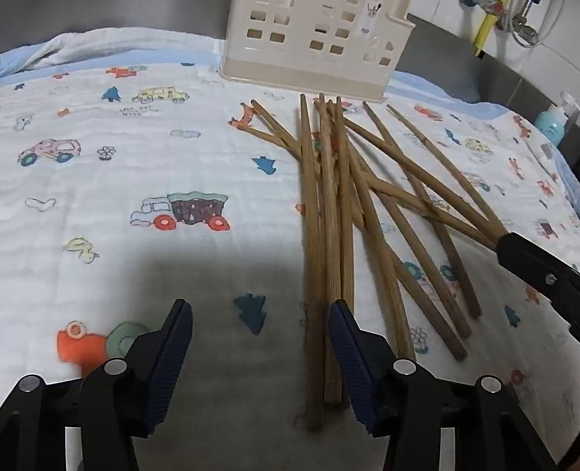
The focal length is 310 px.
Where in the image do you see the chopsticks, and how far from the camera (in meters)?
[347,215], 0.183 meters

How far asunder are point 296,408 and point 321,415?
11 mm

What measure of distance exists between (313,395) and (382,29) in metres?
0.324

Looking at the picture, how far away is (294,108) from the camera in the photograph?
0.268 metres

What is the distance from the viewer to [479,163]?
317 millimetres

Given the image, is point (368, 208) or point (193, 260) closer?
point (193, 260)

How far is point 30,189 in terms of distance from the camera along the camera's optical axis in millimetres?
140

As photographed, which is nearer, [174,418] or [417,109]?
[174,418]

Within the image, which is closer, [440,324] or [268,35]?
[440,324]

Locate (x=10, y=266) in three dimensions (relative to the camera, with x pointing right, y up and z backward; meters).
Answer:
(-0.141, -0.017, -0.109)

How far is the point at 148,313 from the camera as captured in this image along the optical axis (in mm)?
122

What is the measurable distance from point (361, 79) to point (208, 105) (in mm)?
175

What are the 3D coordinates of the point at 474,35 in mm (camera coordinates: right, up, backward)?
(364, 372, -419)

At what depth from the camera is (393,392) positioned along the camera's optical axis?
0.070 metres

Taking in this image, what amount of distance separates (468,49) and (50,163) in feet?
2.057

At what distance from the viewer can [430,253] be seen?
0.637ft

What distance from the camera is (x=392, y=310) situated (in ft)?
0.506

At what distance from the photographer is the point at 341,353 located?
3.76 inches

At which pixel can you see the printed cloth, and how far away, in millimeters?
[57,184], 149 millimeters
